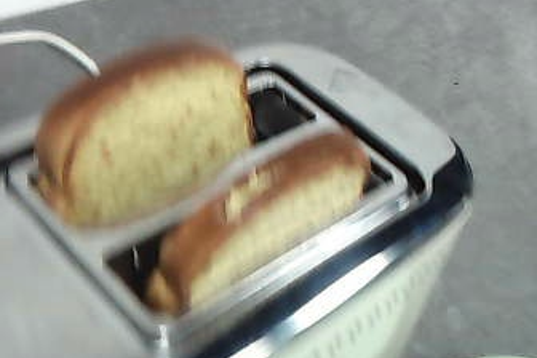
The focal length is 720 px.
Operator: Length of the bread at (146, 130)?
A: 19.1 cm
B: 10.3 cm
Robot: B
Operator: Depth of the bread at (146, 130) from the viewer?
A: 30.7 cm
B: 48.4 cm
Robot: A
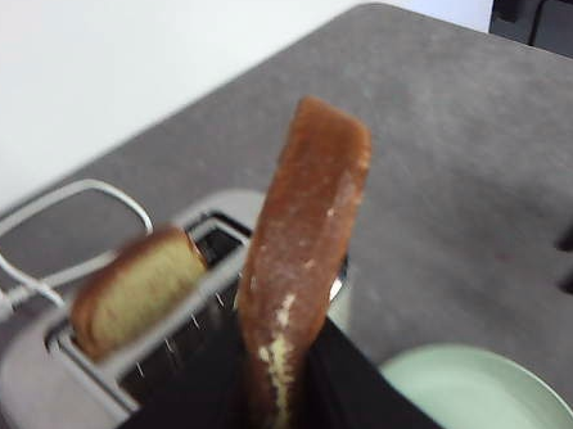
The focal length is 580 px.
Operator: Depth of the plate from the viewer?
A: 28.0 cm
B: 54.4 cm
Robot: B
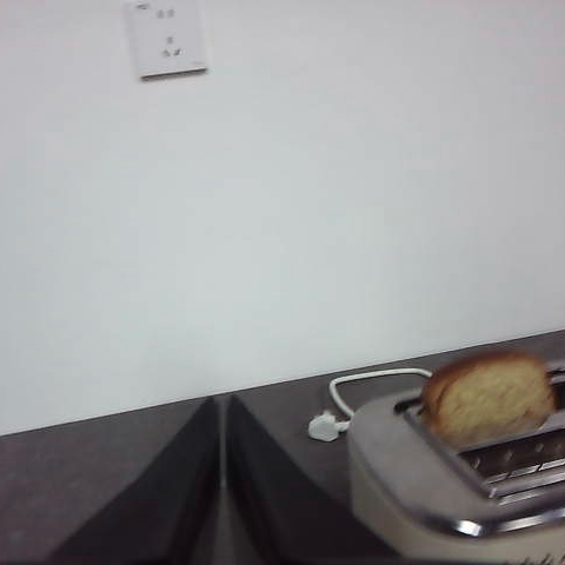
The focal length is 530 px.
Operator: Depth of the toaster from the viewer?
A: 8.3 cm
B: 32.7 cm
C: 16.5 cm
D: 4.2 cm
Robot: B
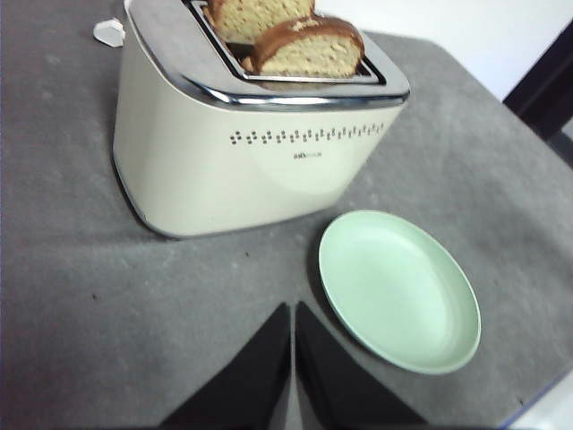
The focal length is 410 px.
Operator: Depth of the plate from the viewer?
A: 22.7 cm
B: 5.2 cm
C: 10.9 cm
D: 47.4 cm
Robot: D
